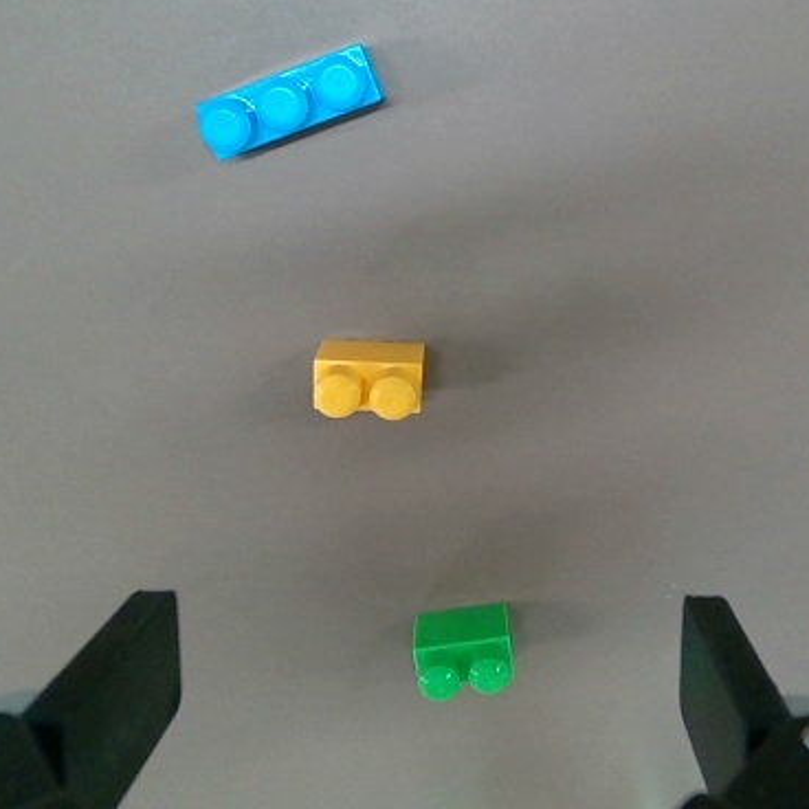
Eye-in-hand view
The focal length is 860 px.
Q: Viewed upside down, would the block @ (302, 100) look higher in the photo than the green brick @ (464, 643)?
A: no
Q: Taking the block @ (302, 100) as zero, is the gripper's sideways error toward the camera's right or left?
A: right
Q: If the aim is to nudge the green brick @ (464, 643) so it ends up further from the block @ (302, 100), should the gripper contact the green brick @ (464, 643) on its left or right side from the camera's perspective?
A: left
